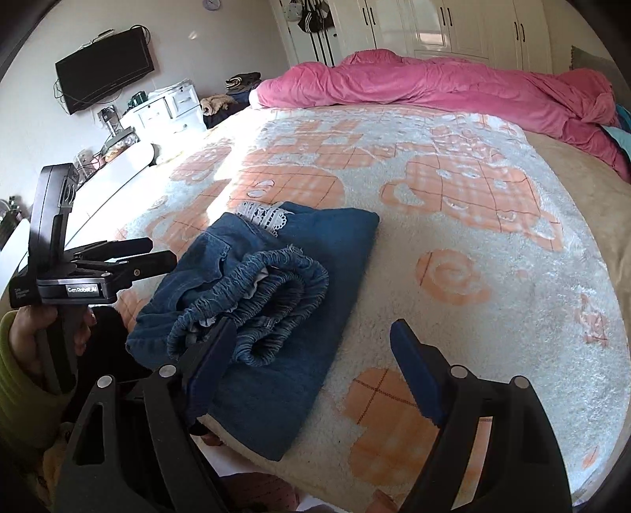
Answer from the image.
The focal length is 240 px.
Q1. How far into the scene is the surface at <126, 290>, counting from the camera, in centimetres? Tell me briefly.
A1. Depth: 28.0cm.

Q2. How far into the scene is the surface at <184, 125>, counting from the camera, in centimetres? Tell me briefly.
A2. Depth: 138.7cm.

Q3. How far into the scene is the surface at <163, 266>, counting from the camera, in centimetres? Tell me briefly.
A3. Depth: 16.8cm.

